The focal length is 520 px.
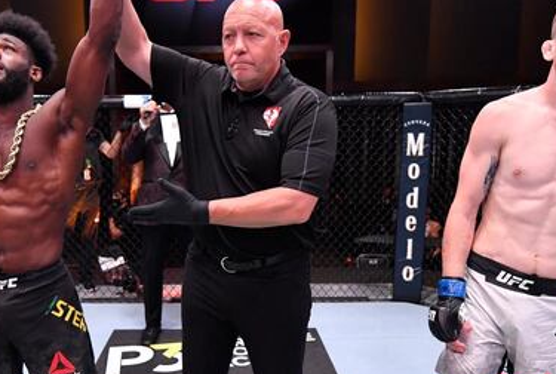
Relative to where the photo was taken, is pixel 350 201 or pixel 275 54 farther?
pixel 350 201

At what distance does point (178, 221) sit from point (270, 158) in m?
0.41

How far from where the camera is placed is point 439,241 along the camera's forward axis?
495 cm

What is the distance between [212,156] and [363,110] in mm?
4311

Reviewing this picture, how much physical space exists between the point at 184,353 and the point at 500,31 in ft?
22.6

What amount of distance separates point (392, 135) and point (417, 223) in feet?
10.4

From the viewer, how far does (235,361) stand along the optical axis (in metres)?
3.24

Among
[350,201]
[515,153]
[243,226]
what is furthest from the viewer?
[350,201]

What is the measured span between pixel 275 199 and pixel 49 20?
6847 mm

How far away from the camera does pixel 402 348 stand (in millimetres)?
3518

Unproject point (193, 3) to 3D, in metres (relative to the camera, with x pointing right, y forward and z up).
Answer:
(-1.20, 7.23, 2.50)

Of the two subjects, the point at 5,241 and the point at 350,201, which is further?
the point at 350,201

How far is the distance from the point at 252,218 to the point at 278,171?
29cm

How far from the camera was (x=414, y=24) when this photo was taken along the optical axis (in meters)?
7.32

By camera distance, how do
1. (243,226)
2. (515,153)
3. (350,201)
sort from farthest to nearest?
(350,201), (515,153), (243,226)

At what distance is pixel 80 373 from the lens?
5.34 ft

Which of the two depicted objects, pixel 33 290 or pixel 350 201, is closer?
pixel 33 290

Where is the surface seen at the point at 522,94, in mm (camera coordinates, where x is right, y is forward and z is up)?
(779, 1759, 292)

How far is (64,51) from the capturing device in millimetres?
7222

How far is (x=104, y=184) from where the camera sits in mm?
5221

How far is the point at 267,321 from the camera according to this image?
166cm

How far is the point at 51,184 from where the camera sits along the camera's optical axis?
163cm

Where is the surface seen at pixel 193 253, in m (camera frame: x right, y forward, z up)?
(-0.30, 1.79, -0.23)
